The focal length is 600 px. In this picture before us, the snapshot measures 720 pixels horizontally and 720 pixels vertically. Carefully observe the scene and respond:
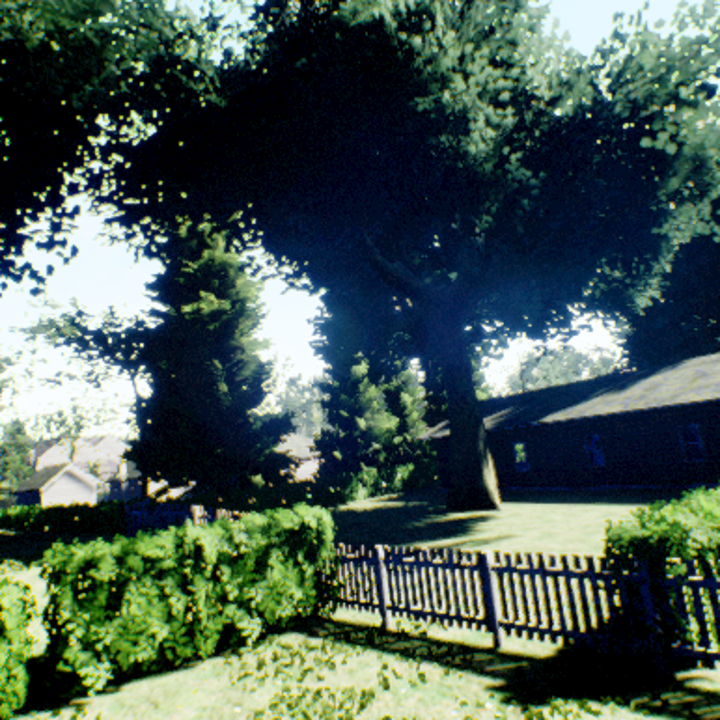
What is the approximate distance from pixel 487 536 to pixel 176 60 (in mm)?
20547

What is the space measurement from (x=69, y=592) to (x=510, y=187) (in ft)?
53.2

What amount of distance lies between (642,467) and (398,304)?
1530 cm

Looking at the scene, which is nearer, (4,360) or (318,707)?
(318,707)

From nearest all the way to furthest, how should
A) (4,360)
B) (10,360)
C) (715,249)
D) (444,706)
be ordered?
(444,706) < (715,249) < (10,360) < (4,360)

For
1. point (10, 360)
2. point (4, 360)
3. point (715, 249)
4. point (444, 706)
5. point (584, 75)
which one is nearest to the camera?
point (444, 706)

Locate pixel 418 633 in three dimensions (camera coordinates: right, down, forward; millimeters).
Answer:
(1035, 4638, 10388)

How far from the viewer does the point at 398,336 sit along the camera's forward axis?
3951cm

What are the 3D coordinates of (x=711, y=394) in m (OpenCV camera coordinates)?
(14.11, 1.35, 23.30)

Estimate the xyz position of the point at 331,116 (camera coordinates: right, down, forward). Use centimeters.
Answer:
(-108, -955, 2297)

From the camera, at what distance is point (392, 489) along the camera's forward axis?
142 feet

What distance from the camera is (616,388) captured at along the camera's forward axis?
30.4 metres

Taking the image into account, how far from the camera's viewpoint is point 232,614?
10.7 meters

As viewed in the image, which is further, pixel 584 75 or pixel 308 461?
pixel 308 461

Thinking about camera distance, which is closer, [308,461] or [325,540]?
[325,540]

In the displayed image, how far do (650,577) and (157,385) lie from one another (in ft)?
134

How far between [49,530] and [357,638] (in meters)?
46.8

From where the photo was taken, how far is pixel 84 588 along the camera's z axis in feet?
34.6

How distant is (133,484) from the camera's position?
71.2m

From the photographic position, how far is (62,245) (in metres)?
27.3

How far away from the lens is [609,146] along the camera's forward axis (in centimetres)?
2151

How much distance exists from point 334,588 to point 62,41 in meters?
18.0

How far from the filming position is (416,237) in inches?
1214
